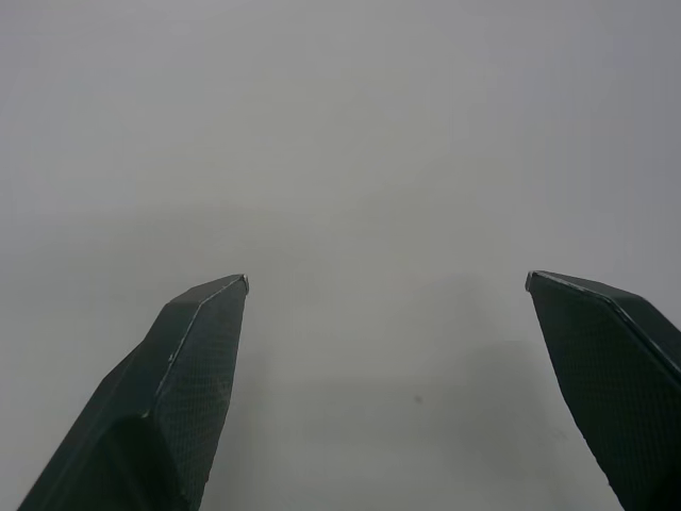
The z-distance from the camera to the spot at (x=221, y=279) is 95 millimetres.
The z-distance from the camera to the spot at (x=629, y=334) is 66 millimetres.
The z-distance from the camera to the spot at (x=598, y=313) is 73 millimetres.
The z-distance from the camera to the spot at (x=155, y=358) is 62 millimetres.
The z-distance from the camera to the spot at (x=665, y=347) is 61 millimetres.
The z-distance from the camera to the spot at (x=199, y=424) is 68 millimetres.
